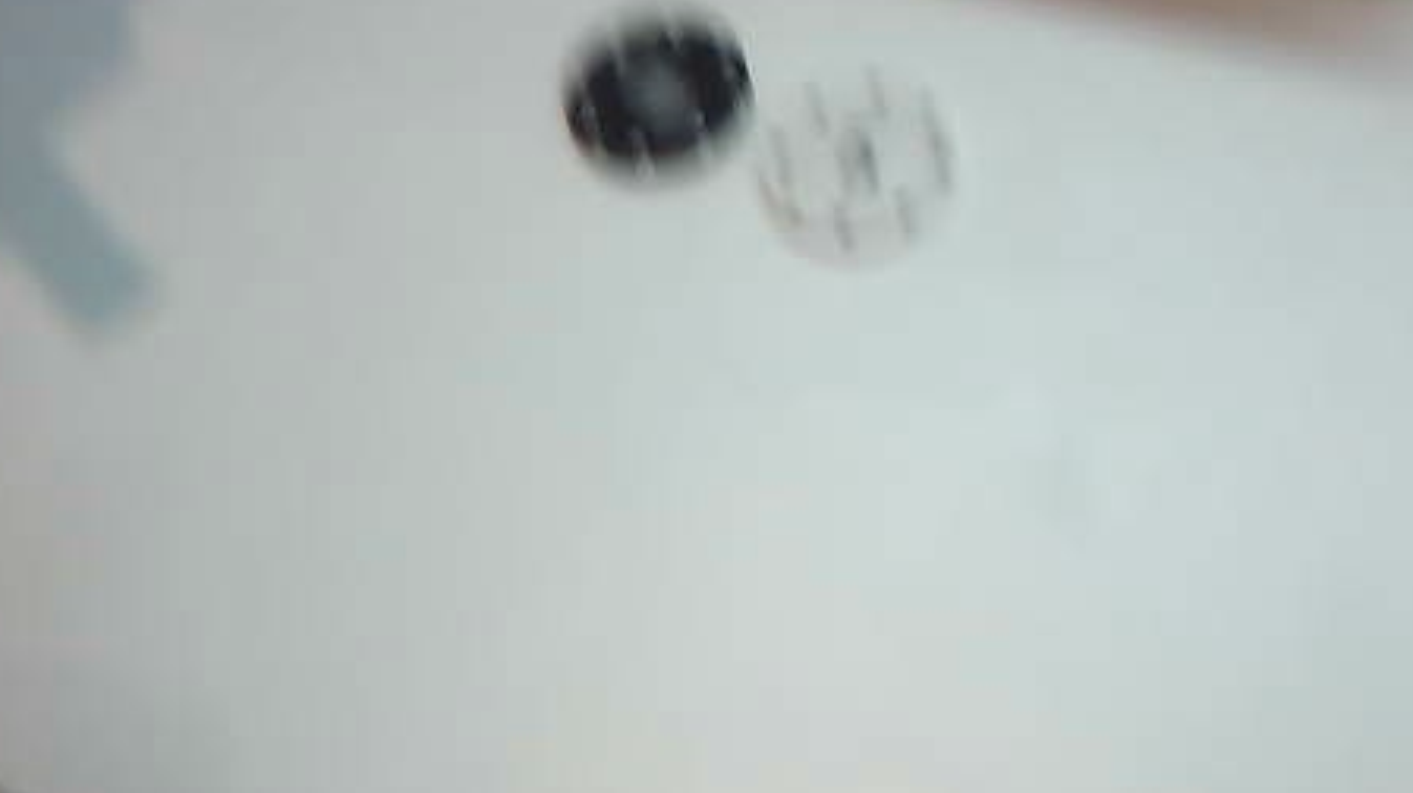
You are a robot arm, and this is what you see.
Operator: Does a 3 inches opening suffice to grasp the chip near 656,99 across its width? Write 1 for yes and 0 for no.
Robot: 1
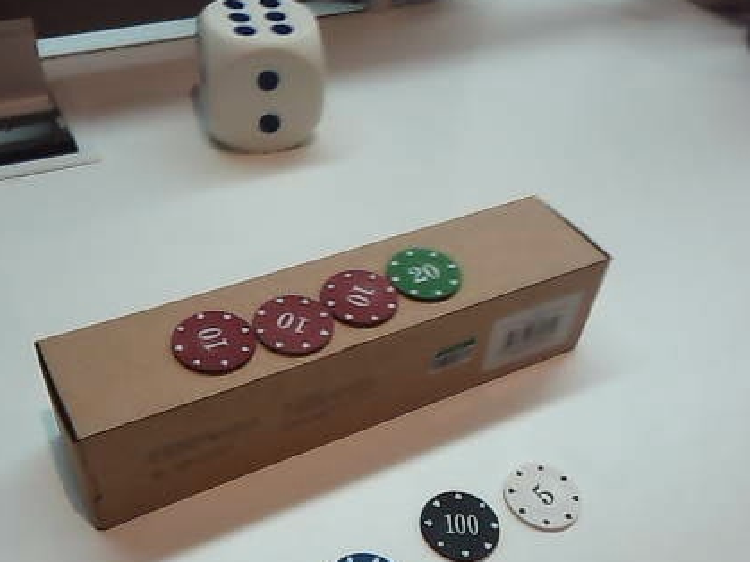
Operator: Does a 5 inches opening suffice to grasp the cardboard box across its width? Write 1 for yes and 0 for no.
Robot: 1
